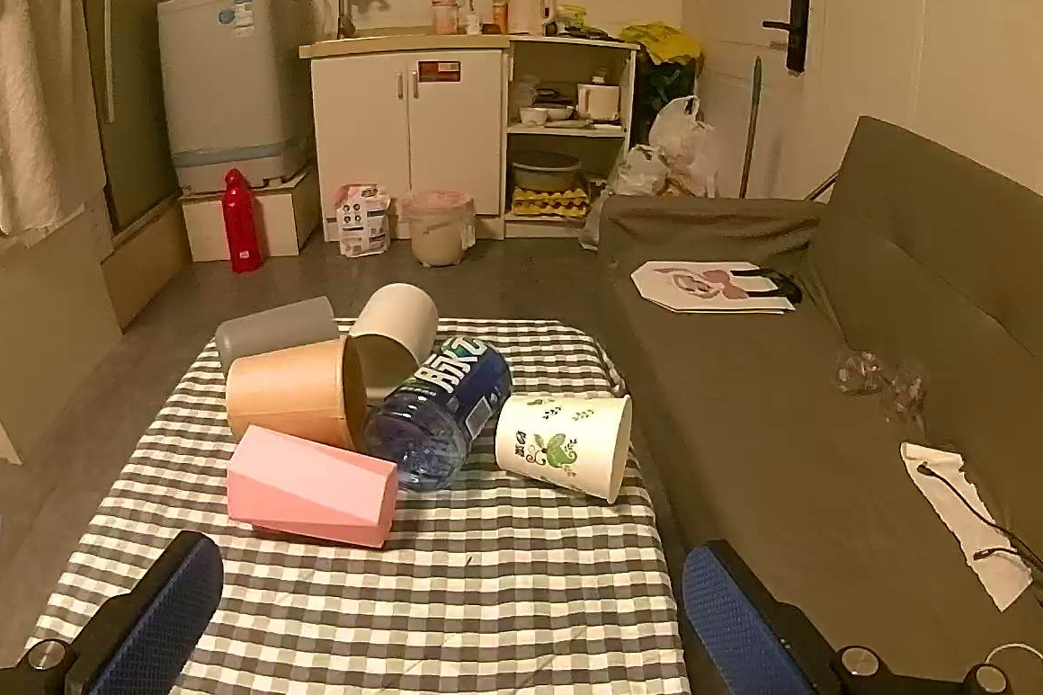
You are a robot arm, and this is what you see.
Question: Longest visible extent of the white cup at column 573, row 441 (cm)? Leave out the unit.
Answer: 8.5

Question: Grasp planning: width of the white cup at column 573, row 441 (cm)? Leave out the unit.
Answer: 5.8

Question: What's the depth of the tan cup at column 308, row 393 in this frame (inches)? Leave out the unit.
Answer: 14.1

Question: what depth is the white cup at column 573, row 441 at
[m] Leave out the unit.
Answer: 0.337

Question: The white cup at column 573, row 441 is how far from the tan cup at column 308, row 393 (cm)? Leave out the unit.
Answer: 17.3

